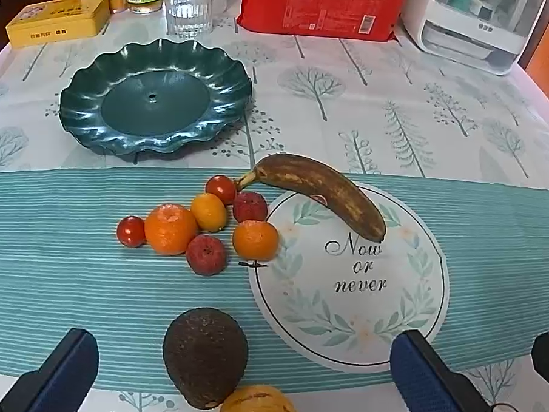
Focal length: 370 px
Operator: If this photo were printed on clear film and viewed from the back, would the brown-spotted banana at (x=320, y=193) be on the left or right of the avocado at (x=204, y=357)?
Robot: left
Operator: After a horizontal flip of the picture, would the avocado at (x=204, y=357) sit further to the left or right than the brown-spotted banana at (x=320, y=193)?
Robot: right
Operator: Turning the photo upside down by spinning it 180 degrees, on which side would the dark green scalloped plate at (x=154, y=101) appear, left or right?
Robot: right
